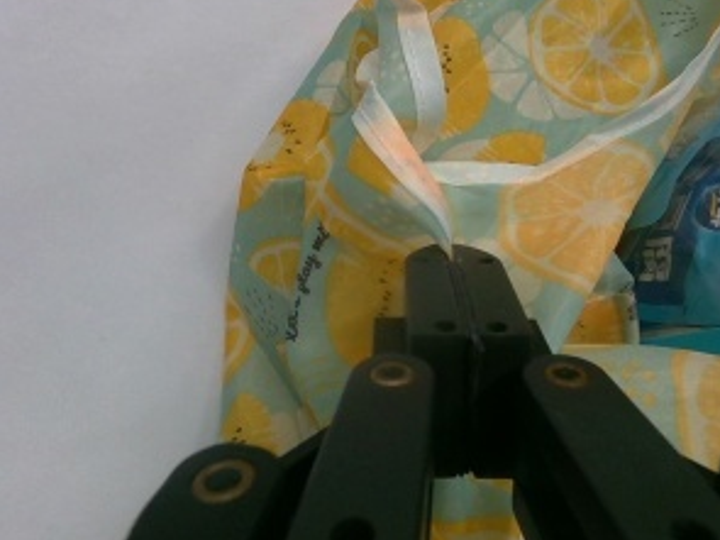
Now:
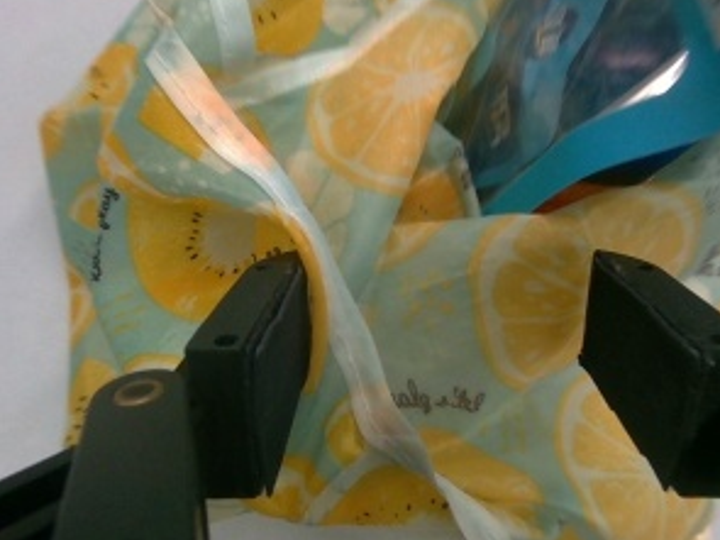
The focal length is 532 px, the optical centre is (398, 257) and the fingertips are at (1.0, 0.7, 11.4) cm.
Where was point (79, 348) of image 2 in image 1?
[233, 381]
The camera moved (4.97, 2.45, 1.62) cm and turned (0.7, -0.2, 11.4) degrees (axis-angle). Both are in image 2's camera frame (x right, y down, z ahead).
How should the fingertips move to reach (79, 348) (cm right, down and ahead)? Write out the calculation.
Match in image 1: (233, 381)
Lens distortion: small
Corrected for the turn = (233, 381) rotated by (-0.7, 0.2, -11.4) degrees = (263, 418)
Disparity in x = 263 - 79 = 184 px
Pixels from centre = 263 - 398 = -135 px
Depth = (focal length · move right - pixels from centre · move ahead) / disparity = (532 · 4.97 - (-135) · 1.62) / 184 = (2644.04 - (-218.7)) / 184 = 2862.74 / 184 = 15.6 cm
Right of the camera = (x - centre x) · depth / focal length = (79 - 398) · 15.6 / 532 = -9.4 cm
Down from the camera = (y - centre y) · depth / focal length = (348 - 257) · 15.6 / 532 = 2.7 cm
Offset = (right, down, depth) - fingertips = (-9.4, 2.7, 15.6) - (1.0, 0.7, 11.4) = (-10.4, 2.0, 4.2) cm
Is that point where the fingertips would close? no
